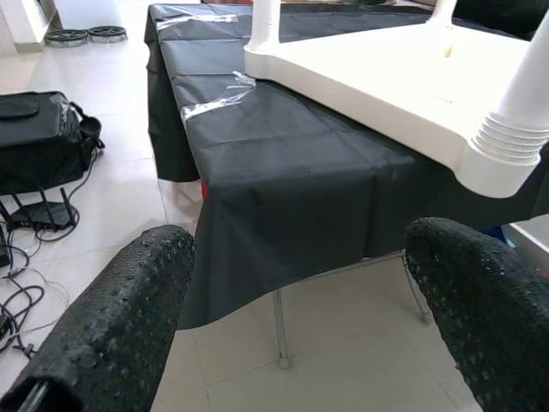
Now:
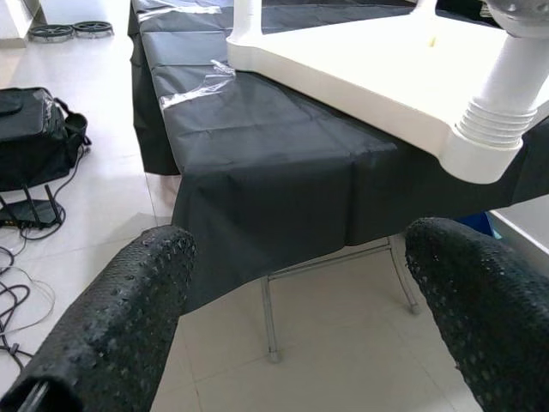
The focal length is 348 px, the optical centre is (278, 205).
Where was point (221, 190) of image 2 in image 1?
[245, 202]
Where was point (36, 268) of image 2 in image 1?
[50, 269]
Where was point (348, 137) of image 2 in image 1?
[368, 150]
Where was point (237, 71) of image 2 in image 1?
[256, 81]
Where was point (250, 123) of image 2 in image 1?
[270, 134]
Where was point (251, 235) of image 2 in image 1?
[272, 246]
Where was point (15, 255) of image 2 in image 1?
[30, 256]
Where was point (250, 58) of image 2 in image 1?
[267, 67]
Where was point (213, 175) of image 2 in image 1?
[237, 188]
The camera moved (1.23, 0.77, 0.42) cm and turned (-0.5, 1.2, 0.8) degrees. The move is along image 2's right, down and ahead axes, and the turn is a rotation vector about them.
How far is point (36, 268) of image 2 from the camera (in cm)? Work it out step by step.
Same point in image 1: (50, 269)
Lens distortion: small
With the camera's turn undone = (50, 269) rotated by (0.5, -1.2, -0.8) degrees = (41, 270)
Shift in x = 41 - 36 = 5 px, too small to triangulate
Depth by eye ≈ 106.9 cm
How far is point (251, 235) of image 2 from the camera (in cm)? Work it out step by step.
Same point in image 1: (272, 246)
Lens distortion: small
With the camera's turn undone = (272, 246) rotated by (0.5, -1.2, -0.8) degrees = (265, 243)
Shift in x = 265 - 251 = 14 px
Pixels from centre = 265 - 278 = -13 px
Depth = (focal length × move right - pixels from centre × move ahead) / shift = (348 × 1.23 - (-13) × 0.42) / 14 = (428.04 - (-5.46)) / 14 = 433.5 / 14 = 31.0 cm
